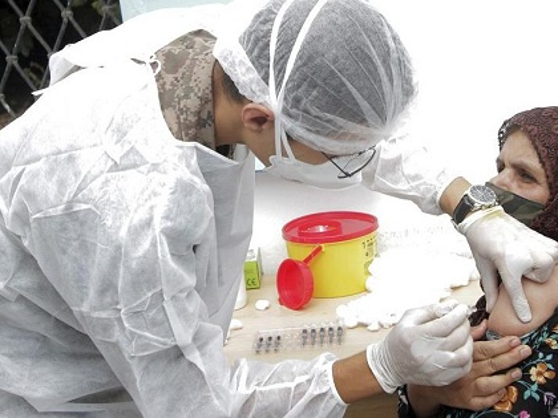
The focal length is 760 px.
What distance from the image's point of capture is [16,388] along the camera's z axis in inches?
51.1

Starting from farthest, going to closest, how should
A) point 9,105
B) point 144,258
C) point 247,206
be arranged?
point 9,105, point 247,206, point 144,258

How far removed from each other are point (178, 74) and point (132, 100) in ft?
0.36

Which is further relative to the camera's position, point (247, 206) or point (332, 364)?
point (247, 206)

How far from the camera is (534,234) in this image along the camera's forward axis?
1.33m

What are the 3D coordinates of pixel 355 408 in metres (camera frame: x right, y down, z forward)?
(0.20, 0.51, 1.94)

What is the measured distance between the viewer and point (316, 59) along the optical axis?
117 cm

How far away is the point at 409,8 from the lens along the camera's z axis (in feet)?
7.37

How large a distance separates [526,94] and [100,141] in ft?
4.89

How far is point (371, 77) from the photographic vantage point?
1194mm

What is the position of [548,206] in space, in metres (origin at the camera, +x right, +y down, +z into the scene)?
(0.49, 0.00, 1.38)

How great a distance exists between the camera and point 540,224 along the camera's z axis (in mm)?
1399

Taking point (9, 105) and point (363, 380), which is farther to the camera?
point (9, 105)

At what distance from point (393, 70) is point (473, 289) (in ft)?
3.63

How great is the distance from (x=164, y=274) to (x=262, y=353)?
912mm

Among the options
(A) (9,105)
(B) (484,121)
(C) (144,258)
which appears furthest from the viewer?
(A) (9,105)

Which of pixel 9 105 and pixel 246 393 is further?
pixel 9 105

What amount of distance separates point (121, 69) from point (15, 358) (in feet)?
1.72

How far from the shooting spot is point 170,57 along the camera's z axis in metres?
1.30

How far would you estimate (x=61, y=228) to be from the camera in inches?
45.3

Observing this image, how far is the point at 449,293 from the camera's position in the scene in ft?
7.02

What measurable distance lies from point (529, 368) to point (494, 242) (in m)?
0.23

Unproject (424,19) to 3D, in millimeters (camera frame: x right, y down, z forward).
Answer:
(434, -566, 2246)
